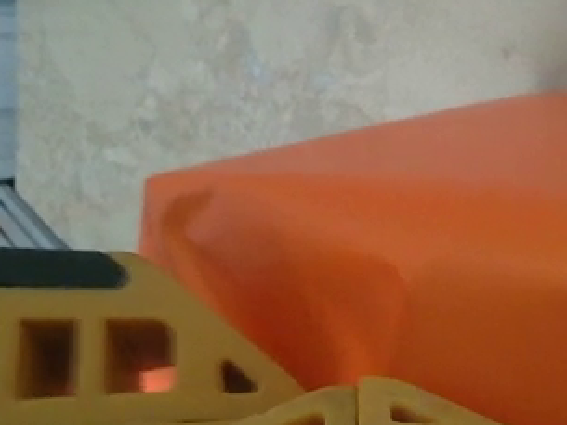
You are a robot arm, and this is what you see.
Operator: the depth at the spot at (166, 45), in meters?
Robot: about 0.438 meters
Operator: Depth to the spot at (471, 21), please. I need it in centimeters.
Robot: about 26.3 centimeters
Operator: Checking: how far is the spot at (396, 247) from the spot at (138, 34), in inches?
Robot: about 15.7 inches
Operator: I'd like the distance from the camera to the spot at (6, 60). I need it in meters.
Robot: about 0.684 meters
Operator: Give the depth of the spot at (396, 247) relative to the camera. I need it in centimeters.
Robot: about 9.6 centimeters
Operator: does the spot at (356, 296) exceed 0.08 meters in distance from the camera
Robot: yep
